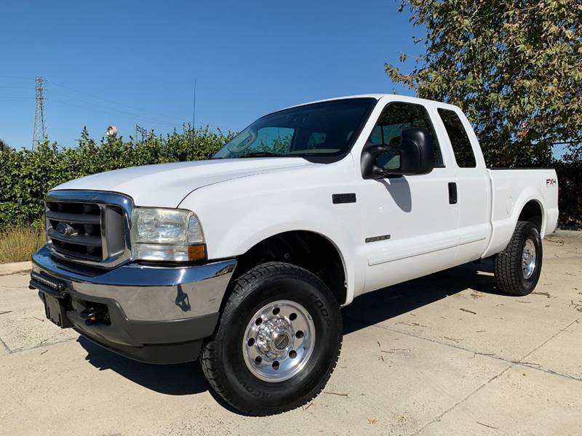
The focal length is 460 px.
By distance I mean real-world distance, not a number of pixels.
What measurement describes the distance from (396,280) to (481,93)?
6.82 m

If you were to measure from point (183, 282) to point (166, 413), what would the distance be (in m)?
1.04

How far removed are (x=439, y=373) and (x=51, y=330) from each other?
11.2ft

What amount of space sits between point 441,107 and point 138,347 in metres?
3.39

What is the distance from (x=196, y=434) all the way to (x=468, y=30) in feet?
28.8

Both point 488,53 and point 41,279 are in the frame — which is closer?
point 41,279

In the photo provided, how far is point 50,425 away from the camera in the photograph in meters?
2.67

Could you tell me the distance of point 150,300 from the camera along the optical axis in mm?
2242

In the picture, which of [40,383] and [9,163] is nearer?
[40,383]

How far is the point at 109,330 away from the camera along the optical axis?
237 cm

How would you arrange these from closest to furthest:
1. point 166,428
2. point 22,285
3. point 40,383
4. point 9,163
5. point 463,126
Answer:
1. point 166,428
2. point 40,383
3. point 463,126
4. point 22,285
5. point 9,163

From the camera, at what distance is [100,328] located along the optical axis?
241 cm

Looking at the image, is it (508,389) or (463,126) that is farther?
(463,126)

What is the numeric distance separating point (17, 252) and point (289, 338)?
20.6 feet

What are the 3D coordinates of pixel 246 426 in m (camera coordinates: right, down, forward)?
(-0.25, 1.19, 2.62)

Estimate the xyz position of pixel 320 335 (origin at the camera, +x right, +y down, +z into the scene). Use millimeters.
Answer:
(183, 730, 2861)

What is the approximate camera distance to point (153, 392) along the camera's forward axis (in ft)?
10.0

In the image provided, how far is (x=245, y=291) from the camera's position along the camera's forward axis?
250 centimetres

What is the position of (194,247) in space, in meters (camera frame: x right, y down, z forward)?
(-0.49, 0.15, 2.33)

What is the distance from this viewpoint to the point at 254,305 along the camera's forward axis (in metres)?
2.55

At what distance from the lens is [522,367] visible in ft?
10.8

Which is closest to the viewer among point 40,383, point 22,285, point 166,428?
point 166,428

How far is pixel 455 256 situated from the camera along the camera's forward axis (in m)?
4.07
